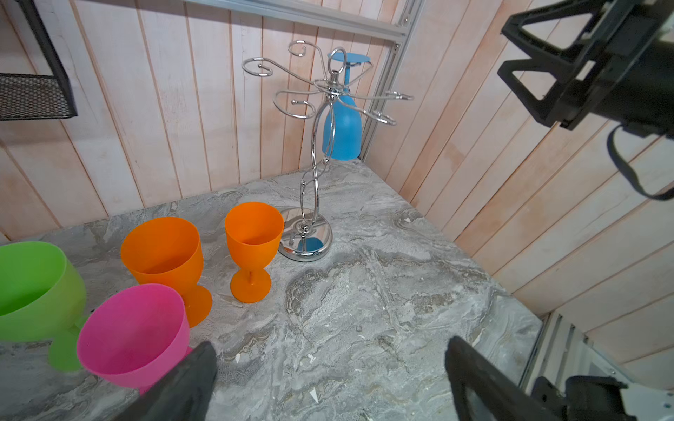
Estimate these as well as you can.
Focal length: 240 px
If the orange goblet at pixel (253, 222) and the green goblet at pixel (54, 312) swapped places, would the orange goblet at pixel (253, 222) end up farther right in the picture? no
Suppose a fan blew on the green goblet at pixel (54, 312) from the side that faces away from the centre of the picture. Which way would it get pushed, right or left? right
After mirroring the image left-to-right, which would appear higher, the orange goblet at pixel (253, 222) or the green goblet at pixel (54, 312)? the orange goblet
